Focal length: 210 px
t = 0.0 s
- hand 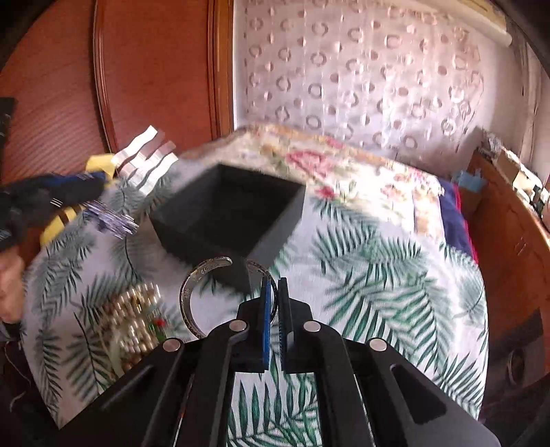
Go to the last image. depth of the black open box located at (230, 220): 10.6 in
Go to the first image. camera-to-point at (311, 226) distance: 10.6 in
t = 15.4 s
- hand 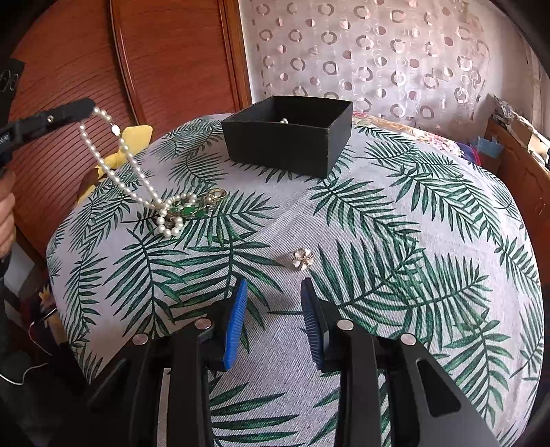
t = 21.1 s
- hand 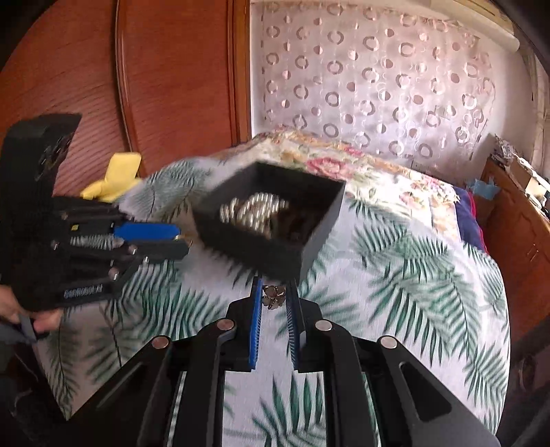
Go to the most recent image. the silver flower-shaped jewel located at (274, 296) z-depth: 4.8 in
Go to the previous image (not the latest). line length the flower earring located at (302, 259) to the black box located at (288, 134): 4.9 in
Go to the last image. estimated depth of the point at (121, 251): 4.5 in
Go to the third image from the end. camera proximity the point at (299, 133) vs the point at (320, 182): the point at (320, 182)
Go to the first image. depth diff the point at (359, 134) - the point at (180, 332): 61.0 in
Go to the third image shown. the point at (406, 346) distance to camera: 5.7 in
